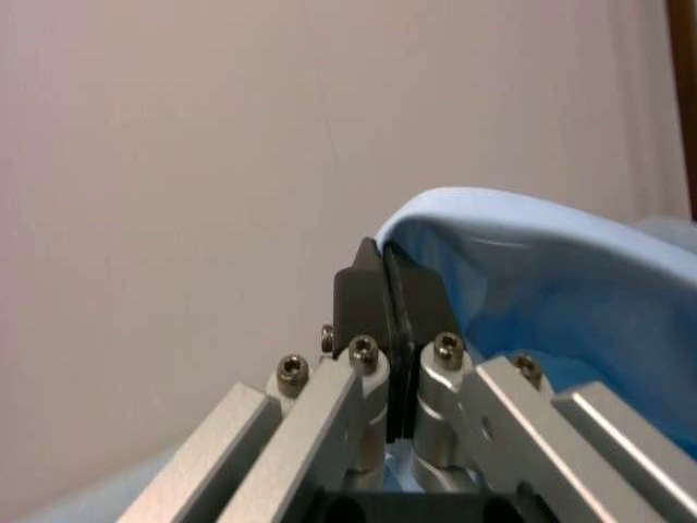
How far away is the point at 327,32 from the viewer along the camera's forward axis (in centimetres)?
54.4

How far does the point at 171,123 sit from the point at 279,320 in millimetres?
275

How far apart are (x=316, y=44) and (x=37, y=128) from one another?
38.3 centimetres

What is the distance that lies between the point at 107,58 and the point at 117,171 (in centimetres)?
11.1

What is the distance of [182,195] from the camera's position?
50.8cm

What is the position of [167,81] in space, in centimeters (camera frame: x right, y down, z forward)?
(-24.8, -18.9, 48.5)

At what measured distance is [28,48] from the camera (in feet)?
1.45

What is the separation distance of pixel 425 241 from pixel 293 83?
454 mm

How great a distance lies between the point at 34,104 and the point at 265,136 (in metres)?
0.29

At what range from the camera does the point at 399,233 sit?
14.2cm

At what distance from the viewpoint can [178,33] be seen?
1.590ft

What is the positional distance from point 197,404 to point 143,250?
0.647 ft

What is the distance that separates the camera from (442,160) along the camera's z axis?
0.62 m

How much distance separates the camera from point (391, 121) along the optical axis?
59.9cm

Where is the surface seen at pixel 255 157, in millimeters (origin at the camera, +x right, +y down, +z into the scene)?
(-137, -121, 533)

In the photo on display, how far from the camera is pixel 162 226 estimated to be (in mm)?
511

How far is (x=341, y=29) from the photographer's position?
21.70 inches

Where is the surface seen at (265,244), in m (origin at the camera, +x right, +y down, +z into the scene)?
(-0.130, -0.023, 0.569)
